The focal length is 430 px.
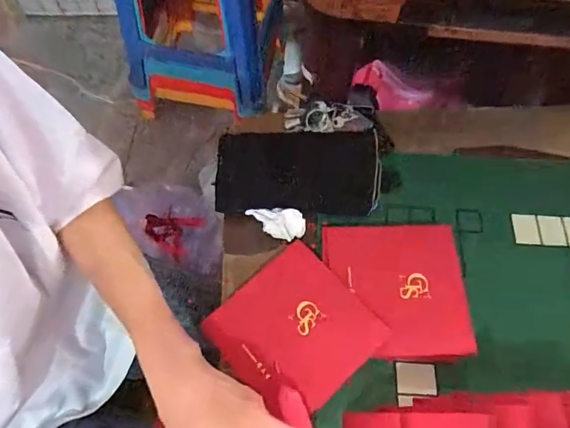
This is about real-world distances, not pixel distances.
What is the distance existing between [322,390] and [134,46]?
0.924 meters

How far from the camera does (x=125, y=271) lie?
39.2 centimetres

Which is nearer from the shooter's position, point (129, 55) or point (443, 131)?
point (443, 131)

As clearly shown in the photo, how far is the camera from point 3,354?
340 millimetres

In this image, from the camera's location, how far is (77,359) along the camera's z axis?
18.05 inches

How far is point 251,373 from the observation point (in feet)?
1.396

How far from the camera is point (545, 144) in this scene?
564 millimetres

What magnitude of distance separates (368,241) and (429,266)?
6.9 centimetres

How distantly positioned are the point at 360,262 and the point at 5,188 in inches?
13.27

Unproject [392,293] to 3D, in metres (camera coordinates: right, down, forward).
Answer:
(0.114, 0.084, 0.456)

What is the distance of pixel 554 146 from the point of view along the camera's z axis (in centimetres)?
56.0

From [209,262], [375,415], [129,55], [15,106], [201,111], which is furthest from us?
[201,111]

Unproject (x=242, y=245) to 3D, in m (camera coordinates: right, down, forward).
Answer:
(-0.050, 0.038, 0.506)

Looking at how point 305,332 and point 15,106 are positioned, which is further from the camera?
point 305,332

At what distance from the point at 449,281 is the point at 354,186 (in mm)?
157

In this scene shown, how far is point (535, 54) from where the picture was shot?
49.1cm

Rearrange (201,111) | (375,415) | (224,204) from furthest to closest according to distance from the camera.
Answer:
(201,111)
(224,204)
(375,415)

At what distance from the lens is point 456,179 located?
0.535 m

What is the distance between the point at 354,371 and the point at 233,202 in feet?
0.767

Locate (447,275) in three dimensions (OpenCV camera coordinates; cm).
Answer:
(17.0, 6.5, 45.0)

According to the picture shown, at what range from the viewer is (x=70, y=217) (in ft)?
1.298

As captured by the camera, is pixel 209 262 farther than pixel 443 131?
Yes

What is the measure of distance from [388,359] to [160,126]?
99.0cm
